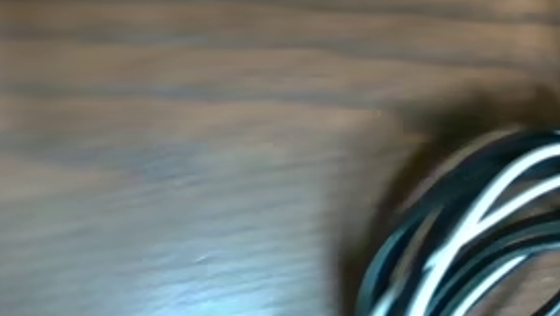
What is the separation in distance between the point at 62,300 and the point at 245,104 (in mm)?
74

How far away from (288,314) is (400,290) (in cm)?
4.0

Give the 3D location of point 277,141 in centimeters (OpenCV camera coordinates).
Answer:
(0.0, -0.5, 19.2)

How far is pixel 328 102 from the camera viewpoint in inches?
7.58

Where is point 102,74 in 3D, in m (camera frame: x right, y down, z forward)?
(-0.046, -0.022, 0.181)

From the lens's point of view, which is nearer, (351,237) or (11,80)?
(11,80)

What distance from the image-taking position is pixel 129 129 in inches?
7.24

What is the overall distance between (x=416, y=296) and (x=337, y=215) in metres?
0.039

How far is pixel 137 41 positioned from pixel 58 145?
0.113ft

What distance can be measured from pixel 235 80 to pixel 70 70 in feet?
0.141

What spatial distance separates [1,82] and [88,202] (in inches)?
1.48

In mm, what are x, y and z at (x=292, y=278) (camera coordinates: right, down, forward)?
(4, 36, 199)

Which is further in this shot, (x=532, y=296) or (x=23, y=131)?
(x=532, y=296)

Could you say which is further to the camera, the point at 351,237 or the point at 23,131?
the point at 351,237

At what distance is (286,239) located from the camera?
0.196 m

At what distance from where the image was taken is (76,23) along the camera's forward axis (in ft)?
0.582

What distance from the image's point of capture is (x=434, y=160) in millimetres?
201

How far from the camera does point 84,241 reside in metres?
0.186

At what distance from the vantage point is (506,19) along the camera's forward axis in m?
0.199

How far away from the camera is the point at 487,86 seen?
0.659ft

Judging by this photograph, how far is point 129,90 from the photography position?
0.598 ft
